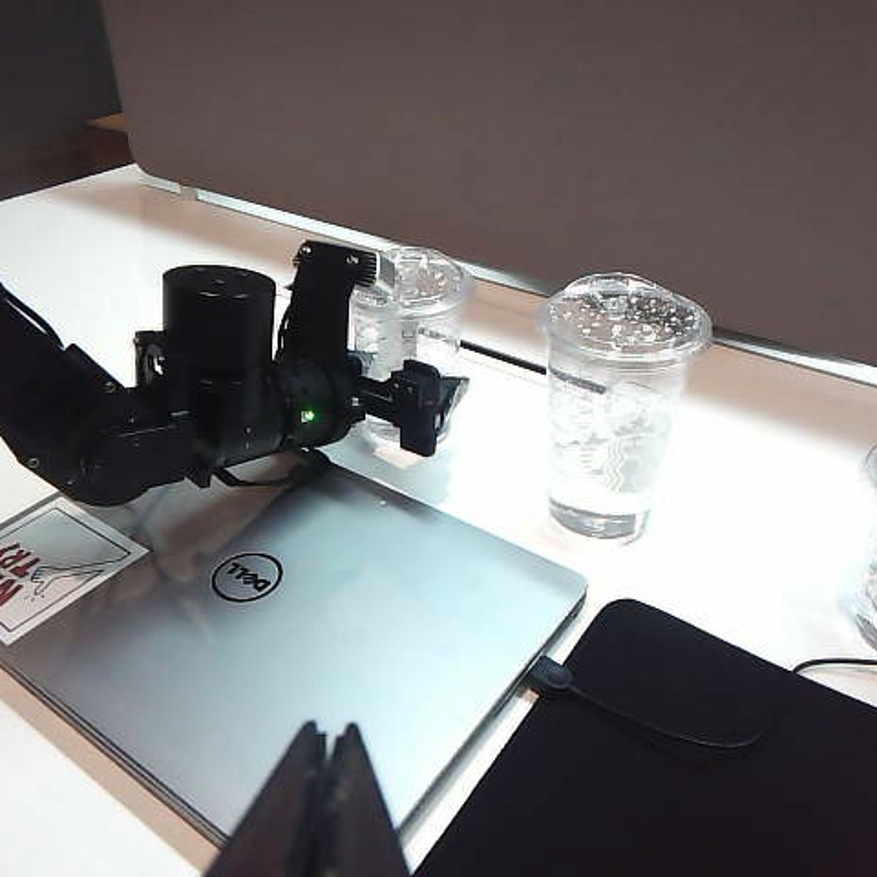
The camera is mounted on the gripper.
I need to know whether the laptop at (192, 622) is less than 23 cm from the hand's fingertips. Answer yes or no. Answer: No.
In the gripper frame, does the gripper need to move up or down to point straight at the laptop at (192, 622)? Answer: Down.
